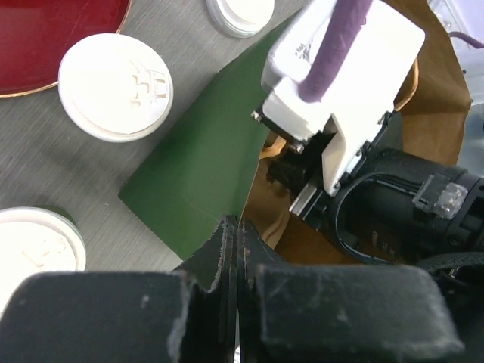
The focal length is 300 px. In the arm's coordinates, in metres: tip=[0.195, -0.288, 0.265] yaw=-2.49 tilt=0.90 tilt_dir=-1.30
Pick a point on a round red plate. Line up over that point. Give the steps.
Round red plate: pixel (39, 29)
Going straight down, the gripper lands at: (153, 186)
Gap right in the picture ≈ -0.115 m
Gap up in the picture ≈ 0.168 m
Picture right, in the arm's axes = (cos(yaw), sin(yaw)) = (cos(-2.49), sin(-2.49)) = (-0.795, -0.606)
Picture up, in the arm's axes = (-sin(yaw), cos(yaw)) = (0.606, -0.795)
Move = gap right · picture right + gap up · picture up = -0.115 · (-0.795, -0.606) + 0.168 · (0.606, -0.795) = (0.193, -0.064) m
New position = tip + move = (0.195, -0.288) + (0.193, -0.064) = (0.388, -0.352) m
Distance to move = √(0.193² + (-0.064)²) = 0.203 m
Lined up before moving (within 0.02 m)? 0.203 ≥ 0.02, so no
